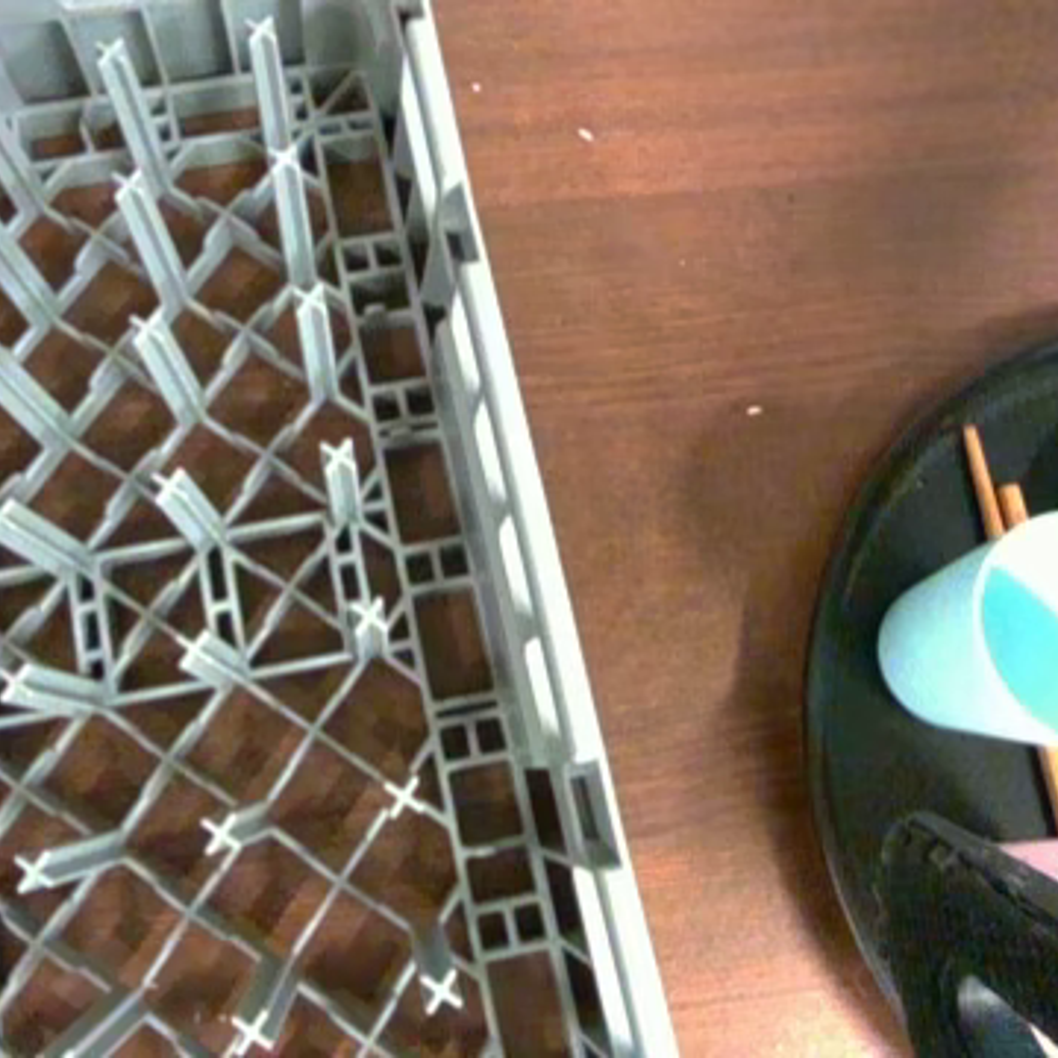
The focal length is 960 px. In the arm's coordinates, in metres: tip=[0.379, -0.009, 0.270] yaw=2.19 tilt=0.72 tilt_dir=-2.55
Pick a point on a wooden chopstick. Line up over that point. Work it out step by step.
Wooden chopstick: pixel (1056, 777)
Where the gripper would land: (401, 811)
Error right in the image ≈ 0.254 m
Error up in the image ≈ 0.014 m
Image right, in the arm's axes = (cos(yaw), sin(yaw)) = (cos(2.19), sin(2.19)) = (-0.580, 0.814)
Image up, in the arm's axes = (-sin(yaw), cos(yaw)) = (-0.814, -0.580)
Move = error right · image right + error up · image up = 0.254 · (-0.580, 0.814) + 0.014 · (-0.814, -0.580) = (-0.159, 0.199) m
Target = tip + move = (0.379, -0.009) + (-0.159, 0.199) = (0.220, 0.190) m
Distance to move = √((-0.159)² + 0.199²) = 0.255 m
Already lined up (within 0.02 m)? 0.255 ≥ 0.02, so no
